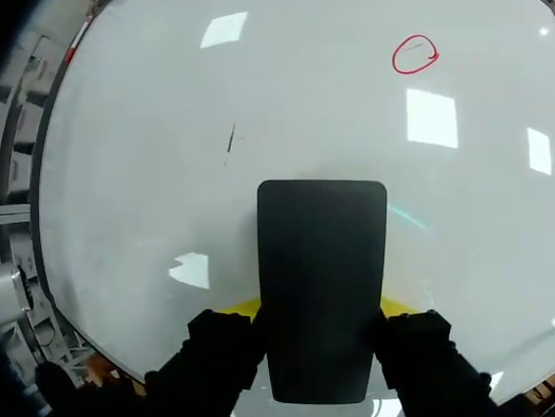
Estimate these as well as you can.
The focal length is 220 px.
Of the spot at pixel (206,100) and the spot at pixel (433,149), nearest the camera position is the spot at pixel (433,149).
From the lens, the spot at pixel (419,40) is about 9.1 centimeters away.
The distance of the spot at pixel (210,124) from the spot at pixel (206,100) is about 1.9 centimeters.
A string stretched from the spot at pixel (458,288) to the spot at pixel (326,91) would measure 13.7 centimeters.
The real-world distance between the spot at pixel (472,282) and the spot at pixel (433,149) is approximately 8.5 centimeters.
The camera sees the spot at pixel (326,91) at a depth of 10.8 centimeters.
The z-distance from the camera to the spot at pixel (472,282) is 9.0 centimeters.
In camera coordinates, the spot at pixel (458,288) has a depth of 9.3 centimeters.
